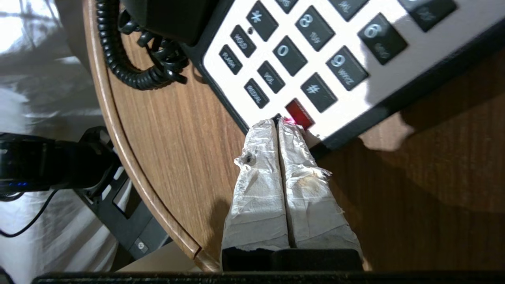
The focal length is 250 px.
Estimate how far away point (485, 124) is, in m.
0.110
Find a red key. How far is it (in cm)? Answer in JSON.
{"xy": [298, 113], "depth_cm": 11.6}
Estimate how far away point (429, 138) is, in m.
0.122
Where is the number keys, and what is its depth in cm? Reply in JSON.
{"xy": [290, 55], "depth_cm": 10.7}
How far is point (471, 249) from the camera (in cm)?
12.6
